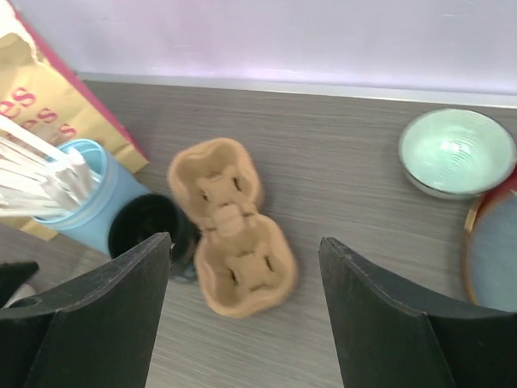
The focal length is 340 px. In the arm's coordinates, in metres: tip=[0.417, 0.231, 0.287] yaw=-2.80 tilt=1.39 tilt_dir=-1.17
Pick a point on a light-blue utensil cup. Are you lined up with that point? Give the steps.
Light-blue utensil cup: pixel (87, 224)
Going straight down, the gripper lands at: (311, 335)
Gap right in the picture ≈ -0.227 m
Gap up in the picture ≈ 0.105 m
Picture right, in the arm's axes = (cos(yaw), sin(yaw)) = (cos(-2.80), sin(-2.80)) = (-0.942, -0.335)
Picture up, in the arm's axes = (-sin(yaw), cos(yaw)) = (0.335, -0.942)
Move = gap right × picture right + gap up × picture up = -0.227 × (-0.942, -0.335) + 0.105 × (0.335, -0.942) = (0.249, -0.023) m
Target = tip + move = (0.417, 0.231) + (0.249, -0.023) = (0.666, 0.208) m
Length of the move = √(0.249² + (-0.023)²) = 0.250 m
Lined up (within 0.02 m)? 0.250 ≥ 0.02, so no
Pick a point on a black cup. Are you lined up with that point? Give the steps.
Black cup: pixel (151, 213)
Going straight down, the gripper lands at: (311, 335)
Gap right in the picture ≈ -0.174 m
Gap up in the picture ≈ 0.133 m
Picture right, in the arm's axes = (cos(yaw), sin(yaw)) = (cos(-2.80), sin(-2.80)) = (-0.942, -0.335)
Picture up, in the arm's axes = (-sin(yaw), cos(yaw)) = (0.335, -0.942)
Move = gap right × picture right + gap up × picture up = -0.174 × (-0.942, -0.335) + 0.133 × (0.335, -0.942) = (0.208, -0.067) m
Target = tip + move = (0.417, 0.231) + (0.208, -0.067) = (0.625, 0.164) m
Length of the move = √(0.208² + (-0.067)²) = 0.219 m
Lined up (within 0.02 m)? 0.219 ≥ 0.02, so no
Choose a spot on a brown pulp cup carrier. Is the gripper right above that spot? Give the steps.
Brown pulp cup carrier: pixel (245, 263)
Going straight down, the gripper lands at: (311, 335)
Gap right in the picture ≈ -0.072 m
Gap up in the picture ≈ 0.082 m
Picture right, in the arm's axes = (cos(yaw), sin(yaw)) = (cos(-2.80), sin(-2.80)) = (-0.942, -0.335)
Picture up, in the arm's axes = (-sin(yaw), cos(yaw)) = (0.335, -0.942)
Move = gap right × picture right + gap up × picture up = -0.072 × (-0.942, -0.335) + 0.082 × (0.335, -0.942) = (0.095, -0.053) m
Target = tip + move = (0.417, 0.231) + (0.095, -0.053) = (0.512, 0.178) m
Length of the move = √(0.095² + (-0.053)²) = 0.109 m
Lined up (within 0.02 m)? 0.109 ≥ 0.02, so no
